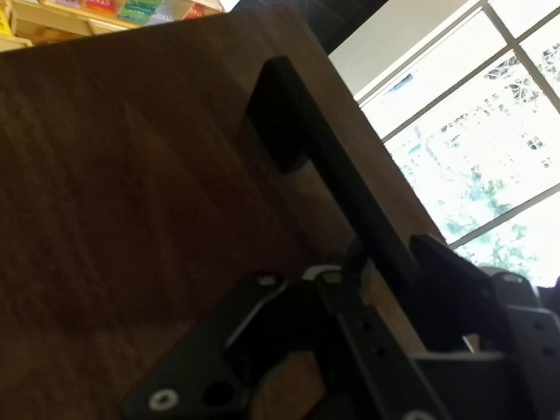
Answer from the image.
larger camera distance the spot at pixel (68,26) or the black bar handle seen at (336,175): the spot at pixel (68,26)
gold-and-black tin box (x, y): not visible
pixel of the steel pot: can't see any steel pot
